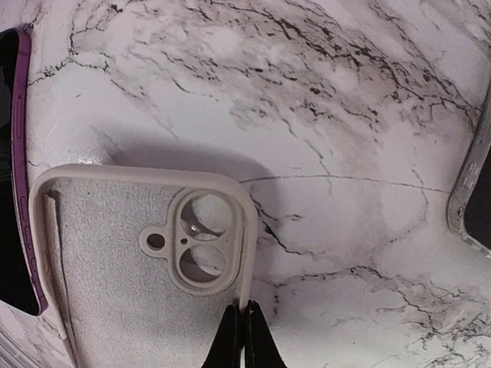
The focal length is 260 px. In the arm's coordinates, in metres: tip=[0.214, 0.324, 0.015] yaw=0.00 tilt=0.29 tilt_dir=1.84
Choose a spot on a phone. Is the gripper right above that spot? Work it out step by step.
Phone: at (21, 291)
Going straight down, the gripper lands at: (242, 309)
Offset right in the picture ≈ -0.115 m
Offset up in the picture ≈ -0.005 m (measured in the arm's xy plane; from this camera angle, the point appears above the landing spot)
Picture right, in the arm's axes = (cos(yaw), sin(yaw)) = (cos(0.00), sin(0.00)) = (1.000, 0.000)
Picture up, in the arm's axes = (-sin(yaw), cos(yaw)) = (0.000, 1.000)
Move = offset right · picture right + offset up · picture up = -0.115 · (1.000, 0.000) + (-0.005) · (0.000, 1.000) = (-0.115, -0.005) m
Goal = tip + move = (0.214, 0.324) + (-0.115, -0.005) = (0.099, 0.319) m
Distance to move = √((-0.115)² + (-0.005)²) = 0.115 m
Lined up (within 0.02 m)? 0.115 ≥ 0.02, so no
